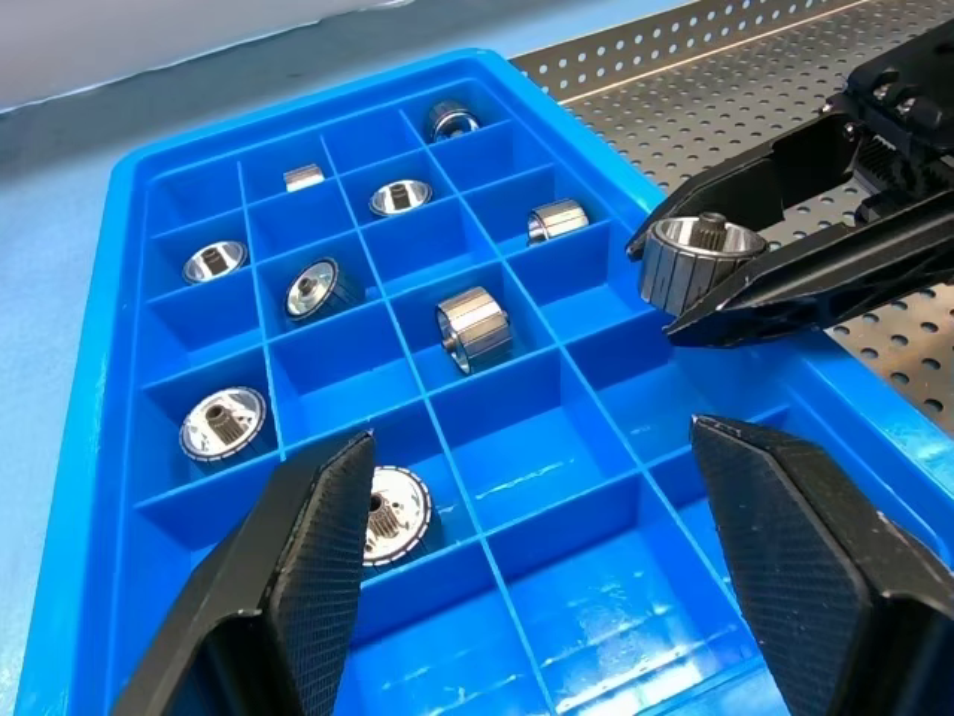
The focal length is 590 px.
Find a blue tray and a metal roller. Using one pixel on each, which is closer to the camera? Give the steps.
Blue tray: pixel (568, 589), depth ≈ 18.7 cm
Metal roller: pixel (690, 252), depth ≈ 16.0 cm
Depths: 16.0 < 18.7
Closer to the camera: metal roller
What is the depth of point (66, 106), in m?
0.53
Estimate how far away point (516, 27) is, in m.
0.52
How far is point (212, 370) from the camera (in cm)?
23.4
